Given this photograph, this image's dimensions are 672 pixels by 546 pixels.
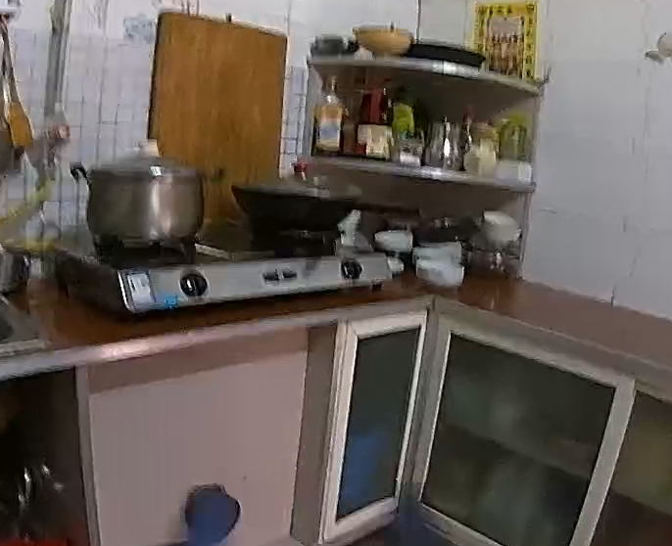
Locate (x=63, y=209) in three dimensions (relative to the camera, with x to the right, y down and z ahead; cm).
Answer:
(-65.2, -16.7, 135.5)

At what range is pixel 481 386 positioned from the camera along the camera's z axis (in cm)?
144.8

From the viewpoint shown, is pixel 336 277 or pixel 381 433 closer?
pixel 336 277

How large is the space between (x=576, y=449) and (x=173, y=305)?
0.931 m

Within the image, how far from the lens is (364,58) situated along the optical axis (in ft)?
5.707

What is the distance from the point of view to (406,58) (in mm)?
1727

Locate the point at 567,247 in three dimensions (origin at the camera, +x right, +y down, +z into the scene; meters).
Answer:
(0.734, -0.097, 1.831)

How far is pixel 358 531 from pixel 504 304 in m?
0.707

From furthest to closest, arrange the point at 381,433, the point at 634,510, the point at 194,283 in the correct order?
the point at 381,433
the point at 634,510
the point at 194,283

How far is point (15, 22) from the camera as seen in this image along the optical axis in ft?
3.858

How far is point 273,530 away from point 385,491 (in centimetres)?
34.7

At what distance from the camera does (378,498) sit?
154.3 centimetres

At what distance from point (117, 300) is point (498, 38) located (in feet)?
5.221

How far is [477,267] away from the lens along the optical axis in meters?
1.923

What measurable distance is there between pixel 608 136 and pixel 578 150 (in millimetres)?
113

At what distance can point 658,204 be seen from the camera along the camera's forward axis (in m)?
1.610

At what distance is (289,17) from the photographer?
1.747 meters

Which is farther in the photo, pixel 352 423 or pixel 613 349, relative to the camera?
pixel 352 423

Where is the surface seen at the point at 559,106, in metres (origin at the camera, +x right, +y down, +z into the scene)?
(0.716, -0.551, 1.811)

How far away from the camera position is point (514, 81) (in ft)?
5.801

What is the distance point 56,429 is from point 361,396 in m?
0.709

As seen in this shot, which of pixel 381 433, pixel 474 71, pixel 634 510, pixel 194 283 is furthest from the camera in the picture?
pixel 474 71

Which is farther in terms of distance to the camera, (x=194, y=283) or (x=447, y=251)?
(x=447, y=251)
